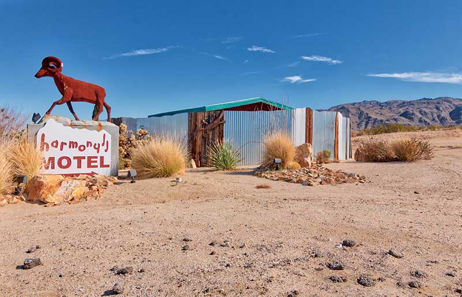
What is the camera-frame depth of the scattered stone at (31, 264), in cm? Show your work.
Edges: (22, 266), (41, 262)
True size parallel to the image plane ~ 18.5 cm
Size in the image = sqrt((41 - 22)**2 + (266 - 262)**2) = 19 px
Focal length ~ 330 px
Depth = focal length * true size / size in the image = 330 * 18.5 / 19 = 321.3 cm
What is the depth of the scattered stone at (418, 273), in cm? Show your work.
Edges: (411, 273), (425, 274)
True size parallel to the image plane ~ 11.8 cm
Size in the image = sqrt((425 - 411)**2 + (274 - 273)**2) = 14 px
Depth = focal length * true size / size in the image = 330 * 11.8 / 14 = 278.1 cm
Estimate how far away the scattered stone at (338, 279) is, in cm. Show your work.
Edges: (328, 278), (346, 280)
True size parallel to the image plane ~ 14.3 cm
Size in the image = sqrt((346 - 328)**2 + (280 - 278)**2) = 18 px
Depth = focal length * true size / size in the image = 330 * 14.3 / 18 = 262.2 cm
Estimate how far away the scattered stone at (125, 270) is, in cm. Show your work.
Edges: (116, 272), (133, 269)
True size parallel to the image plane ~ 15.2 cm
Size in the image = sqrt((133 - 116)**2 + (272 - 269)**2) = 17 px
Depth = focal length * true size / size in the image = 330 * 15.2 / 17 = 295.1 cm
